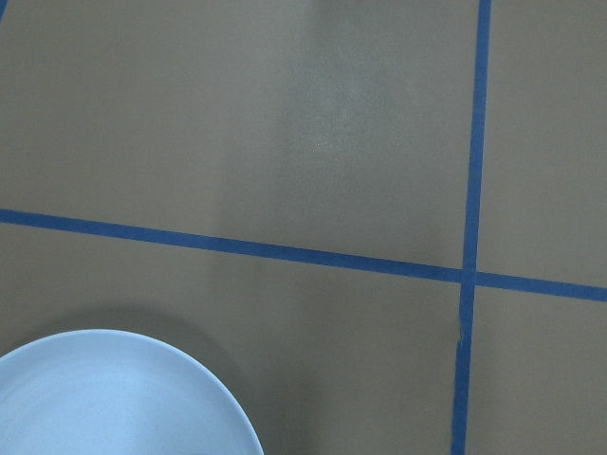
depth margin pixel (65, 51) over pixel (53, 392):
6.0cm
pixel (241, 217) camera distance:
32.5cm
pixel (384, 442) ↔ pixel (53, 392) distance:
22.4cm
camera range to pixel (285, 111):
34.2cm
pixel (7, 18)-pixel (384, 442) closer to camera:
pixel (384, 442)
range to pixel (493, 272):
31.8cm
straight-line distance pixel (285, 111) to pixel (493, 272):
19.7cm
